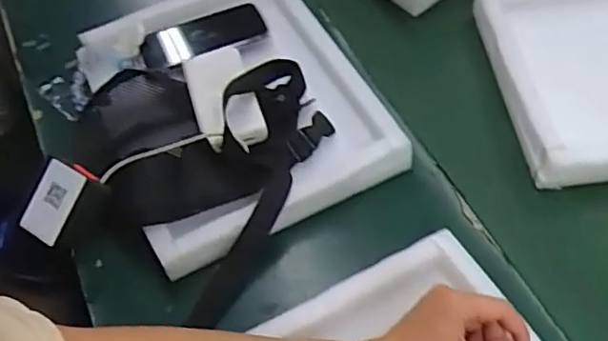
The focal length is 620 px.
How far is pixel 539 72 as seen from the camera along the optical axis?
91.0 cm

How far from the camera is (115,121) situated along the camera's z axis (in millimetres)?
726

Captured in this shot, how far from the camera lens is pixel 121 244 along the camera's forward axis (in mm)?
661

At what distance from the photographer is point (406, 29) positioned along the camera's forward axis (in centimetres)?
86.9

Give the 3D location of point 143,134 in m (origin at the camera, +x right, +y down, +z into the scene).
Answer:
(-0.183, -0.041, 0.704)

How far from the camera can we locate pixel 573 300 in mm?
712

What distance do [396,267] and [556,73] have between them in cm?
48.4

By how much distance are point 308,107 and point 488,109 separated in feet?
1.081

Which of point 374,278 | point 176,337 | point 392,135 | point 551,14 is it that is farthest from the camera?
point 551,14

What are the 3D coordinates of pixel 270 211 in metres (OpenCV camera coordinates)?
(-0.036, 0.044, 0.663)

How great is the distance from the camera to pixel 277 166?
0.666m

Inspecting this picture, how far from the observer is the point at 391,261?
0.587 meters

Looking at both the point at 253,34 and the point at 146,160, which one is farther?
the point at 253,34

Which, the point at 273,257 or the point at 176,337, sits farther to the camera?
the point at 273,257

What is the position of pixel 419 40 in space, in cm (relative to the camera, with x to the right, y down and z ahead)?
(16.4, -18.4, 87.6)

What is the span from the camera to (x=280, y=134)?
68.0 centimetres

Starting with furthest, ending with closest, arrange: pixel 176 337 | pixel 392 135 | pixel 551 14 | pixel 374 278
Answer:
pixel 551 14 → pixel 392 135 → pixel 374 278 → pixel 176 337

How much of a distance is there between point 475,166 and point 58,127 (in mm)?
607

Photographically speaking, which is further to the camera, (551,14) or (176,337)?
(551,14)

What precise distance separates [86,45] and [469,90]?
533 mm

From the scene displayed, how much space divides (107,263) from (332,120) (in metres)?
0.289

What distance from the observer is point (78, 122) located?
753 mm

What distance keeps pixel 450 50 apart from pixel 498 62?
0.069 metres
